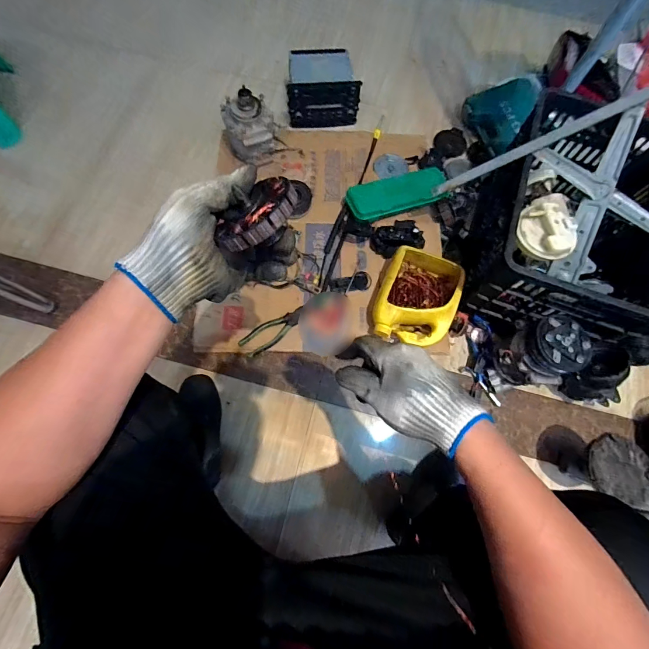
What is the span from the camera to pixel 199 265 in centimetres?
28.2

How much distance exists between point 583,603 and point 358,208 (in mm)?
832

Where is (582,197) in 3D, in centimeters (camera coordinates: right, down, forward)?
(53.4, -26.4, 71.3)

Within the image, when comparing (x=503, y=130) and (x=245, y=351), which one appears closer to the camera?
(x=245, y=351)

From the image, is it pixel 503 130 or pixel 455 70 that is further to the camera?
pixel 455 70

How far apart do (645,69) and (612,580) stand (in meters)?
1.470

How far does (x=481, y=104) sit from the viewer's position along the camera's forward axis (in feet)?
3.415

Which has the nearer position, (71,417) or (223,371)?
(71,417)

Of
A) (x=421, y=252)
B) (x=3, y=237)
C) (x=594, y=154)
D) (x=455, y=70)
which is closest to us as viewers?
(x=594, y=154)

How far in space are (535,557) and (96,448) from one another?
0.351m

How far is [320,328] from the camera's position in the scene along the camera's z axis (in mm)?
846

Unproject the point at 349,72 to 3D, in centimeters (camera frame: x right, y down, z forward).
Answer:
(7.6, -75.9, 103.7)

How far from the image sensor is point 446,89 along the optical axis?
1.133 metres

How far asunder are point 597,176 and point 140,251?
817 mm

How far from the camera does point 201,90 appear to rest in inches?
42.81

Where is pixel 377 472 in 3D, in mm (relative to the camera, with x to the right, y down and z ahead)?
(118, 331, 773)

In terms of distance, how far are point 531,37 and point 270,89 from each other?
3.205 feet

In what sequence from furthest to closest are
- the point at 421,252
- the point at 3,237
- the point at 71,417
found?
the point at 3,237 → the point at 421,252 → the point at 71,417

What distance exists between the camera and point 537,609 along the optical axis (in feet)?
0.807

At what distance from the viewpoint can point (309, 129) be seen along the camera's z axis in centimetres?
106.6

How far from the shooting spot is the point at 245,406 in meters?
0.798

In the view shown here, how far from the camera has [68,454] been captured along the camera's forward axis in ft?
0.880

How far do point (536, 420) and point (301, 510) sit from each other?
0.588m
